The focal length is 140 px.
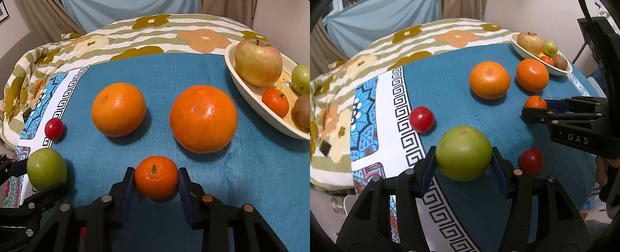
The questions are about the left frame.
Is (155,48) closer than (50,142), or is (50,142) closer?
(50,142)

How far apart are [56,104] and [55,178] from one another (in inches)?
6.55

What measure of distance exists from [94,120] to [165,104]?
0.278 ft

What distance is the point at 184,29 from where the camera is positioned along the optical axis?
0.674 m

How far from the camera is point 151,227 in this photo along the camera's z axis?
10.1 cm

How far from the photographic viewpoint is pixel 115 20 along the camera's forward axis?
112.4 centimetres

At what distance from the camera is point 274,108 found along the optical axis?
0.370ft

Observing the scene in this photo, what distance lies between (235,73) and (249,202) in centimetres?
13.8

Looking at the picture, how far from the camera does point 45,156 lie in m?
0.108

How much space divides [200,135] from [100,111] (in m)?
0.091

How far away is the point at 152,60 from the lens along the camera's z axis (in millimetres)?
232

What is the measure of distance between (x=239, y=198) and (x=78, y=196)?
0.167 metres

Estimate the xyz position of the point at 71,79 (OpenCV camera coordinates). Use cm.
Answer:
(-17.5, -10.2, 24.8)

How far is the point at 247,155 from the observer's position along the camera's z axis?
11.9 centimetres

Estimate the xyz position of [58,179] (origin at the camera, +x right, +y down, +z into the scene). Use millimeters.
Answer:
(-99, 52, 111)

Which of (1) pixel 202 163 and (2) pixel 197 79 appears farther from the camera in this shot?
(2) pixel 197 79

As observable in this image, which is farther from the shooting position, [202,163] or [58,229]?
[202,163]

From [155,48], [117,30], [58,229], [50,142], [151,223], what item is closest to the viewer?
[58,229]

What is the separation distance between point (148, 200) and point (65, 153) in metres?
0.124

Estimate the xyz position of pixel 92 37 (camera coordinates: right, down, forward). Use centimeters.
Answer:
(-46.4, -66.8, 81.8)

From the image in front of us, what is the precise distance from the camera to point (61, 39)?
3.666ft

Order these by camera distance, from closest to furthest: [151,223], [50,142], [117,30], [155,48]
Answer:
[151,223] < [50,142] < [155,48] < [117,30]

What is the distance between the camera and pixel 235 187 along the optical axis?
4.18 inches
